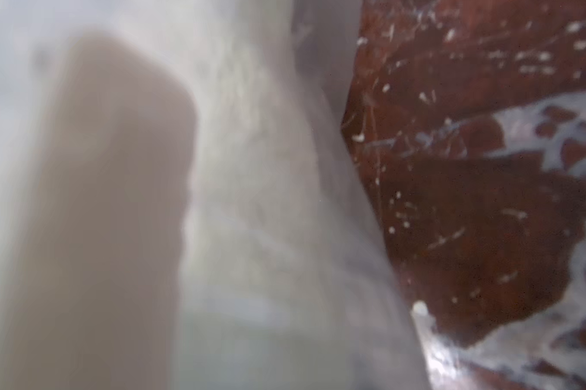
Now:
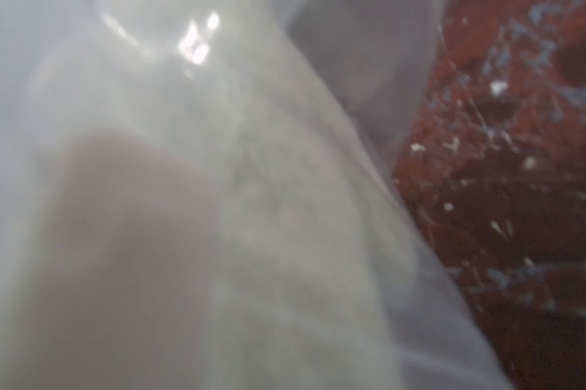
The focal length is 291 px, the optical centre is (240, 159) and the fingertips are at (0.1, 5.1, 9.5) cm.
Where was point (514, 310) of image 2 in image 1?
[436, 163]
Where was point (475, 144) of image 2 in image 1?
[407, 27]
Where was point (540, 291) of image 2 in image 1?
[456, 144]
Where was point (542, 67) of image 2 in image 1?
out of view
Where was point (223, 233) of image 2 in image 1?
[200, 141]
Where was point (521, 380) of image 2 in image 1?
[440, 218]
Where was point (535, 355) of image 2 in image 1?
[451, 197]
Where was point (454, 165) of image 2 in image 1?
[390, 50]
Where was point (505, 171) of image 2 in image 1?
[430, 46]
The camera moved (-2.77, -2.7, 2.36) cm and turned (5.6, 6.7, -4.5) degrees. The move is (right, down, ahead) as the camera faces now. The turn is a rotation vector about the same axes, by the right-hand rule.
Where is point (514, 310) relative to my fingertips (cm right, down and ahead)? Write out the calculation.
Same point in image 1: (436, 163)
Lens distortion: small
Without the rotation = (436, 163) rotated by (-5.6, -6.7, 4.5) degrees = (389, 204)
Parallax in x = 389 - 514 = -125 px
Pixels from centre = 389 - 240 = 149 px
Depth = (focal length * move right - pixels from centre * move ahead) / parallax = (291 * (-2.77) - 149 * 2.36) / (-125) = (-806.07 - 351.64) / (-125) = -1157.71 / (-125) = 9.3 cm
Right of the camera: about 8.8 cm
Down from the camera: about 4.5 cm
Offset = (right, down, depth) - fingertips = (8.8, 4.5, 9.3) - (0.1, 5.1, 9.5) = (8.7, -0.6, -0.2) cm
Would the fingertips close on that exact spot? no
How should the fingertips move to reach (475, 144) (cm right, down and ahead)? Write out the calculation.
Same point in image 1: (407, 27)
Lens distortion: small
Without the rotation = (407, 27) rotated by (-5.6, -6.7, 4.5) degrees = (367, 77)
Parallax in x = 367 - 475 = -108 px
Pixels from centre = 367 - 240 = 127 px
Depth = (focal length * move right - pixels from centre * move ahead) / parallax = (291 * (-2.77) - 127 * 2.36) / (-108) = (-806.07 - 299.72) / (-108) = -1105.79 / (-108) = 10.2 cm
Right of the camera = (x - centre x) * depth / focal length = (475 - 240) * 10.2 / 291 = 8.2 cm
Down from the camera = (y - centre y) * depth / focal length = (144 - 159) * 10.2 / 291 = -0.5 cm
Offset = (right, down, depth) - fingertips = (8.2, -0.5, 10.2) - (0.1, 5.1, 9.5) = (8.1, -5.6, 0.7) cm
Would the fingertips close on that exact spot? no
